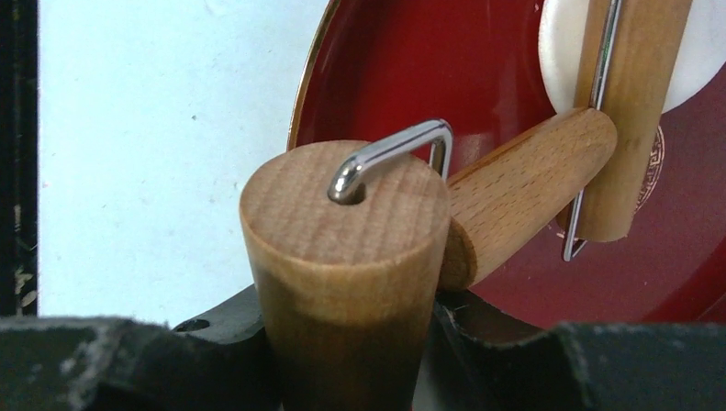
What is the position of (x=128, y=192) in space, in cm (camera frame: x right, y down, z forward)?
(-9.1, -0.5, 15.0)

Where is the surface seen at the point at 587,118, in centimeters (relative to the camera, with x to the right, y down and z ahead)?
(8.1, -3.1, 14.2)

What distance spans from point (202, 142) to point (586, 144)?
13.9 centimetres

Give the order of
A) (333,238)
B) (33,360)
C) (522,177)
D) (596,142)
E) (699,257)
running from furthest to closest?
(699,257) → (596,142) → (522,177) → (333,238) → (33,360)

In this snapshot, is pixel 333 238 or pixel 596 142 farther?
pixel 596 142

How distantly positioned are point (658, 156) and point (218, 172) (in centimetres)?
20.7

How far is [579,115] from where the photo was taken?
0.466 feet

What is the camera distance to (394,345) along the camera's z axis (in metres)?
0.07

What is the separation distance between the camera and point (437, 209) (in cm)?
7.0

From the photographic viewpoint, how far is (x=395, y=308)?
0.07 m

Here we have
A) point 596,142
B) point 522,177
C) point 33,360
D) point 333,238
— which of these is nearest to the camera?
point 33,360

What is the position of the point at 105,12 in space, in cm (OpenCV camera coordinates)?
(-8.5, -6.4, 12.8)

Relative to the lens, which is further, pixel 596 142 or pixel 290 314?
pixel 596 142

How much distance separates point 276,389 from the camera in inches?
3.18

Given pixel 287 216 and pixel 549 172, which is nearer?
pixel 287 216

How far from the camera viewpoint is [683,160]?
0.20 m

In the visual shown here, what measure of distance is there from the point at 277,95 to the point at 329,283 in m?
0.11

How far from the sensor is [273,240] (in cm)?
6.2

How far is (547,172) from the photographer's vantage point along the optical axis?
12.3cm

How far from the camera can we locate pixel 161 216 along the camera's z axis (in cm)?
15.6

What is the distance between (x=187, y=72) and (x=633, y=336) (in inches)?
5.85

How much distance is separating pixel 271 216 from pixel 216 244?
111mm

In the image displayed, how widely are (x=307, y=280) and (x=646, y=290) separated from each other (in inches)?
9.69
